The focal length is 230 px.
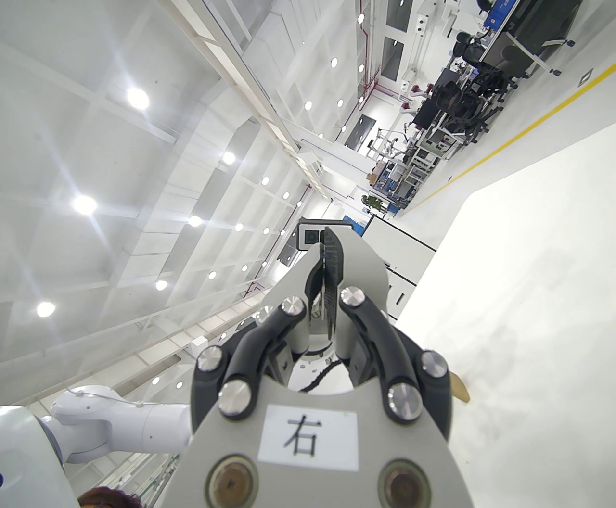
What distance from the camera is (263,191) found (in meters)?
4.935

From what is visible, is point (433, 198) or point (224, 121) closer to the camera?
point (224, 121)

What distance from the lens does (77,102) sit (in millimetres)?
1906

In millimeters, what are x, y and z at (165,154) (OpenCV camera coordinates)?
(-1856, -1188, 2886)

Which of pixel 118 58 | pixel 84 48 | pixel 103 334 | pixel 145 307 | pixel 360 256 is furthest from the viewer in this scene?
pixel 145 307

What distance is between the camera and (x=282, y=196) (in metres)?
5.846

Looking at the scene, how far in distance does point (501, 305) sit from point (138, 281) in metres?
4.175

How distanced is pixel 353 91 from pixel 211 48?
167.67 inches

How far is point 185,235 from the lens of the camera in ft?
12.567

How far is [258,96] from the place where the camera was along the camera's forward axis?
3.031 metres

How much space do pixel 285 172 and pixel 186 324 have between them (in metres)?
4.120

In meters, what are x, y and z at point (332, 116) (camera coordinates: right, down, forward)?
(0.609, -3.238, 5.659)

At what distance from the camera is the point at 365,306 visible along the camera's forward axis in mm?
82

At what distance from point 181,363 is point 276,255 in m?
3.314

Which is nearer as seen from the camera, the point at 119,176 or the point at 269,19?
the point at 119,176

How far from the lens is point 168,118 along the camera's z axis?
268.6cm

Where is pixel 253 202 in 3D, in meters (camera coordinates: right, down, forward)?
(-1.158, -0.929, 4.905)

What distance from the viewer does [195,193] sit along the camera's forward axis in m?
3.390

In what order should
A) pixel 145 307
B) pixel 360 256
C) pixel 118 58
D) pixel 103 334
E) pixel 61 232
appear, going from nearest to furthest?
1. pixel 360 256
2. pixel 118 58
3. pixel 61 232
4. pixel 103 334
5. pixel 145 307

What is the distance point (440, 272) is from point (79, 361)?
4828 mm

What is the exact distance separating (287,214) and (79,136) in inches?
181.61

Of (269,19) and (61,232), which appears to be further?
(269,19)

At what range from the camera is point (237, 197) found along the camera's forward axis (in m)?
4.406
